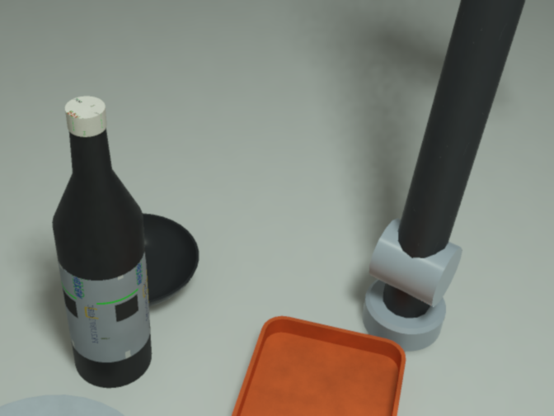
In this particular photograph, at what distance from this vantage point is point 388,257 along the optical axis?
2.617ft

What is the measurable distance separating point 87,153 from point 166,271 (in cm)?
29.8

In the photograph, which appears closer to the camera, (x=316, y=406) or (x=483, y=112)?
(x=483, y=112)

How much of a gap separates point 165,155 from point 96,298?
393 mm

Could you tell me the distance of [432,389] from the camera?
815mm

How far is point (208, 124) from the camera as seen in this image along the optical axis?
113.3 cm

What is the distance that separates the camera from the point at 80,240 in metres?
0.670

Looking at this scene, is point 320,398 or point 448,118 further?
point 320,398

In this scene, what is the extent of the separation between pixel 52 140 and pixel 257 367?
1.500 feet

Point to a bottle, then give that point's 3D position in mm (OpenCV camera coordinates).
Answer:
[101,257], at (-145, 41, 679)

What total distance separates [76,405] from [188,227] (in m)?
0.280

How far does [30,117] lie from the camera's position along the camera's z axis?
3.674 ft

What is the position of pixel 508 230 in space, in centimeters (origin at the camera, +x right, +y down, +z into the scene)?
(28.4, 2.8, 100.2)

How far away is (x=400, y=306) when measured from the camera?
830 millimetres

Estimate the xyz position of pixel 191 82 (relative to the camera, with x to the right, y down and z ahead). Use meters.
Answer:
(-0.126, -0.185, 1.209)

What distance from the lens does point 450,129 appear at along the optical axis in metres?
0.709

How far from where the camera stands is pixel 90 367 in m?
0.778
